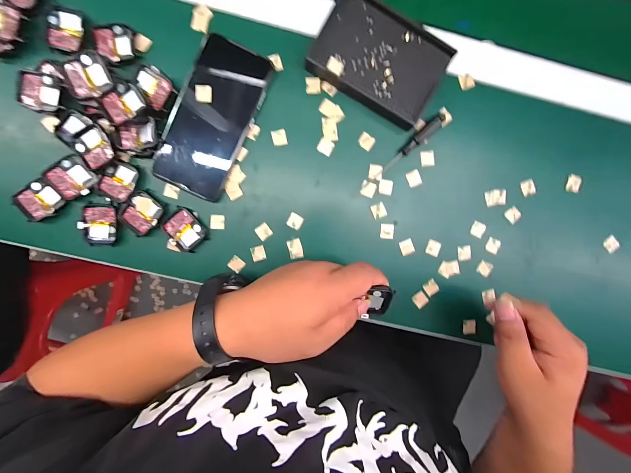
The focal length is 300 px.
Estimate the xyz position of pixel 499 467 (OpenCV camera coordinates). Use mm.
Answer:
(206, 259, 331)

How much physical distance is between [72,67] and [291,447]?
39.6cm

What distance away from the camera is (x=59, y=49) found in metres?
0.309

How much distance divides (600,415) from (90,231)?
5.568 feet

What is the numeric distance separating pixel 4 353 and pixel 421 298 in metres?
0.724

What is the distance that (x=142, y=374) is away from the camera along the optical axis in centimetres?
27.1

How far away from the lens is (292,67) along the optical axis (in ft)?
1.076

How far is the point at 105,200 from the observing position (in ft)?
1.055

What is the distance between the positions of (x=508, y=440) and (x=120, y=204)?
500 millimetres

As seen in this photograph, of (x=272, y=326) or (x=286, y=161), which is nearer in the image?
(x=272, y=326)

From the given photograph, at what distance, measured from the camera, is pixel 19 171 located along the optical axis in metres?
0.333

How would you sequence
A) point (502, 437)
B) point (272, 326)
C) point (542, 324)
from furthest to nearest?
point (502, 437) → point (542, 324) → point (272, 326)

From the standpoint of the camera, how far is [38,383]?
0.255 m

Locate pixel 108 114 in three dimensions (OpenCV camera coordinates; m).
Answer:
(-0.206, -0.122, 0.295)

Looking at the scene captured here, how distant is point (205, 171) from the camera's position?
321 mm

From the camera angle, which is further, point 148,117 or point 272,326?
point 148,117

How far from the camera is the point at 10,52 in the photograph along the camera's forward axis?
12.20 inches

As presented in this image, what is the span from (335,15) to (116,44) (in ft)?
0.756

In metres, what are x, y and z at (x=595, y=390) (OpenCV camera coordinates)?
(1.071, 0.589, 1.132)

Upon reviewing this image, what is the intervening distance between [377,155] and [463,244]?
14.8cm

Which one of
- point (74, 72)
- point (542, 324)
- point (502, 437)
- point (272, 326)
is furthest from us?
point (502, 437)

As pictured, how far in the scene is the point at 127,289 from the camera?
0.929 metres

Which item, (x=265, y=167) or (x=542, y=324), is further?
(x=265, y=167)
